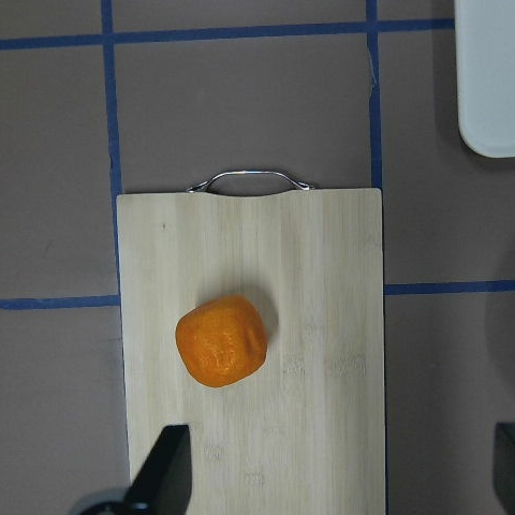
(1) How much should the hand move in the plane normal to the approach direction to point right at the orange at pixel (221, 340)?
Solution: Left 74 millimeters; down 31 millimeters.
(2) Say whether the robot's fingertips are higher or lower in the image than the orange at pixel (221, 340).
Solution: Lower.
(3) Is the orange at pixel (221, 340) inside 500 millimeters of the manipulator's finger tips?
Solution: Yes.
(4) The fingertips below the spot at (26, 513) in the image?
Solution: No.
